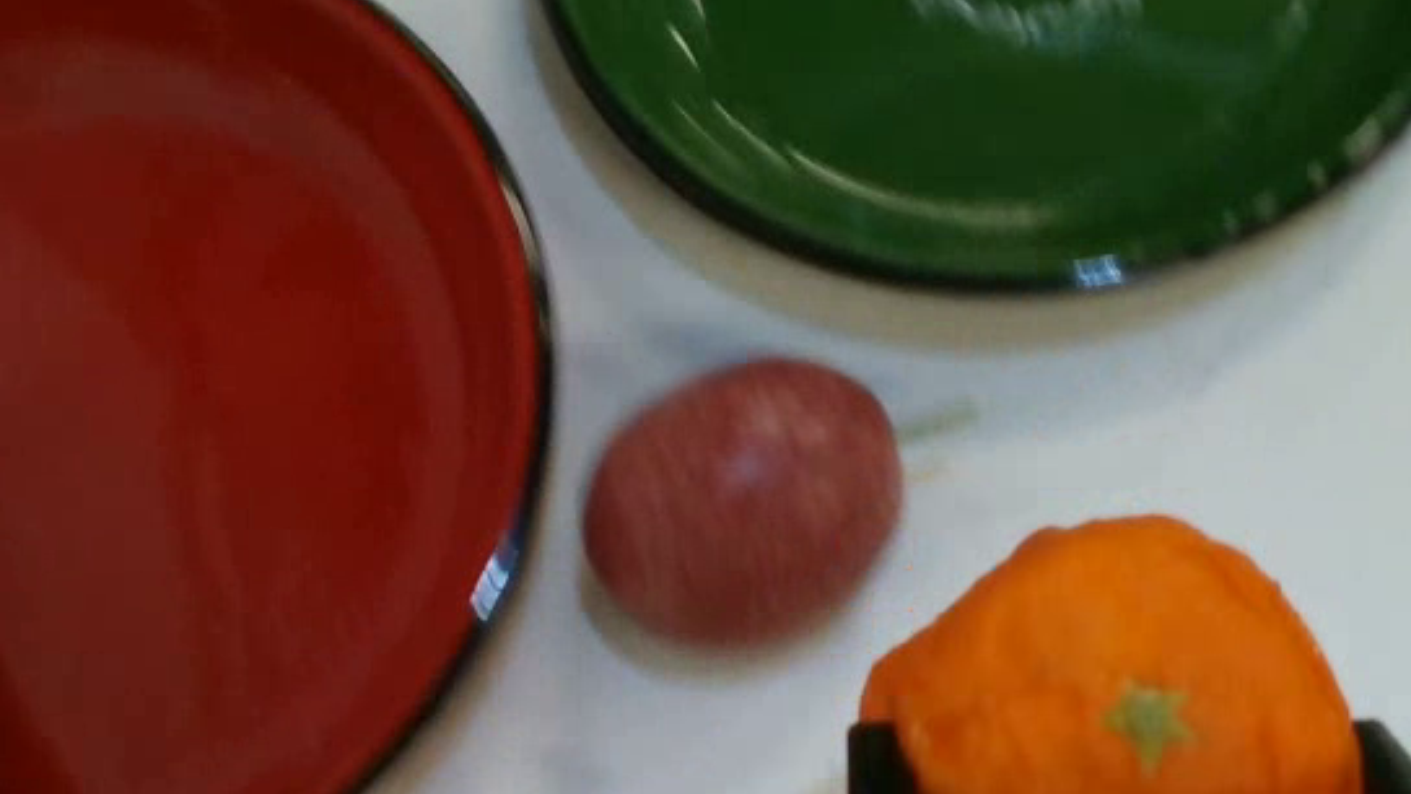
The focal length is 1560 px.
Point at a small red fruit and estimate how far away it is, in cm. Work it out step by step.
Pixel: (743, 499)
Edge pixels: (611, 595), (885, 412)
Apparent size = sqrt((885 - 611)^2 + (595 - 412)^2) = 329 px
Physical size ≈ 6.9 cm
Distance = focal length * physical size / apparent size = 1560 * 6.9 / 329 = 32.7 cm
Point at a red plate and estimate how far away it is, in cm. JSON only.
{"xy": [208, 429], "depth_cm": 36.1}
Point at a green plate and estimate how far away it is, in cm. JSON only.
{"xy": [1041, 141], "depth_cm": 37.6}
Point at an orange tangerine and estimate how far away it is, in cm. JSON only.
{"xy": [1121, 748], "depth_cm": 15.5}
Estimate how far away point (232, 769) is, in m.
0.336
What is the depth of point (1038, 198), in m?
0.371
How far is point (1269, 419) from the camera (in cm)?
35.6
